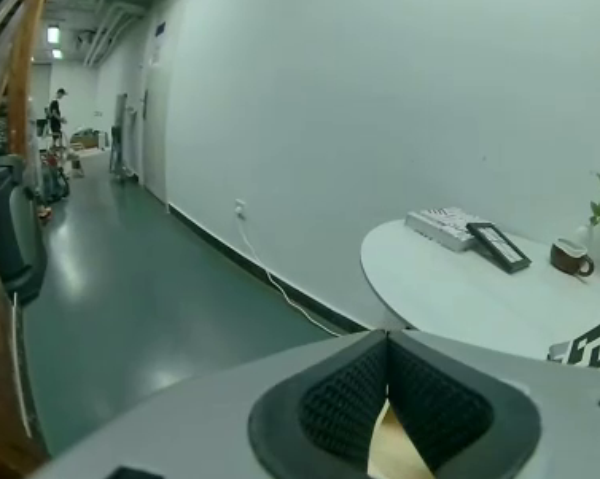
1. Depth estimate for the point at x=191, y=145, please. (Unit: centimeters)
177.3
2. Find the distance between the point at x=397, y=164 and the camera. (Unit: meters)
0.787
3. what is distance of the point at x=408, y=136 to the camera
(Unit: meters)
0.726
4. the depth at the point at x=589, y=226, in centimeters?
33.8
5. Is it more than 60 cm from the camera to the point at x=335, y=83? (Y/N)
Y
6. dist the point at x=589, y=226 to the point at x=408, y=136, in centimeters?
65.4
